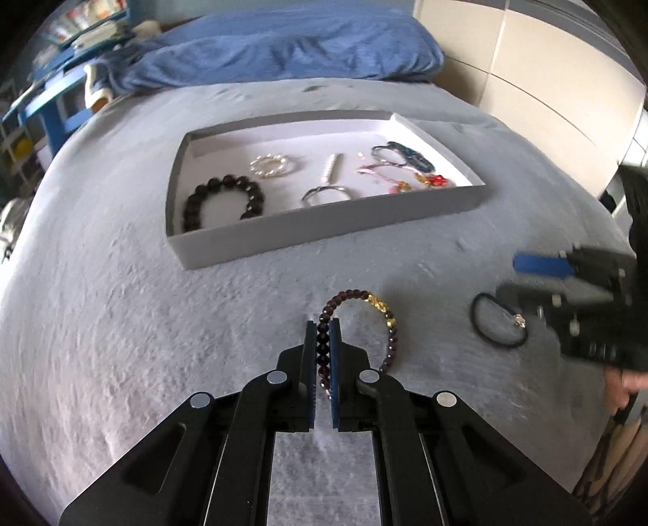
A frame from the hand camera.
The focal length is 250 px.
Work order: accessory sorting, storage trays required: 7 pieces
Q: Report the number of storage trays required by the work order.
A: 7 pieces
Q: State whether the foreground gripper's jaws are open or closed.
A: The gripper's jaws are closed.
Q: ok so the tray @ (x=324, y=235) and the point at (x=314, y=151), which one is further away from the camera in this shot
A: The point at (x=314, y=151).
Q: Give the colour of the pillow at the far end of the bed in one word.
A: Blue
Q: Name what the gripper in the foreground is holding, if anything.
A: A beaded bracelet
